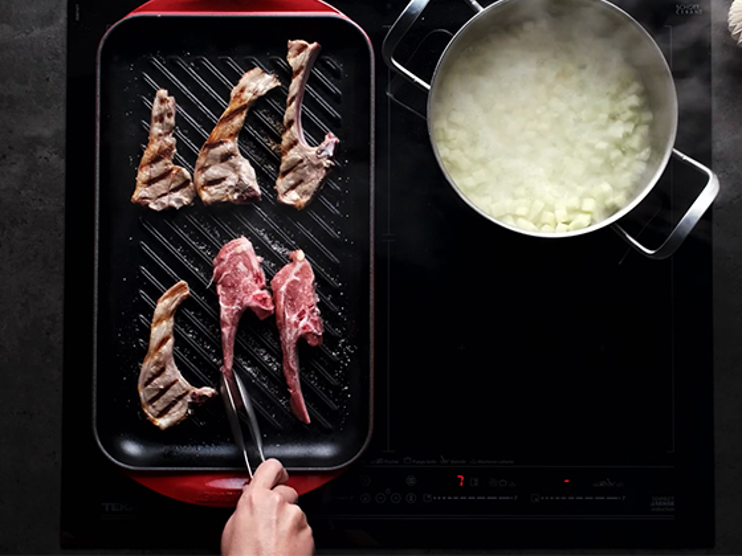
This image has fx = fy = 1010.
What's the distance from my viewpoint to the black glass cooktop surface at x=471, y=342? about 94.3 cm
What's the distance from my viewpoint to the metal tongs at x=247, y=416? about 91.8 cm
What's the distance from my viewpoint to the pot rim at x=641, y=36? about 86.0 cm
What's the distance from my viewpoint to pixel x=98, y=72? about 92.5 cm
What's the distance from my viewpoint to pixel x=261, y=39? about 93.8 cm
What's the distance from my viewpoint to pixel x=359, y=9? about 94.3 cm
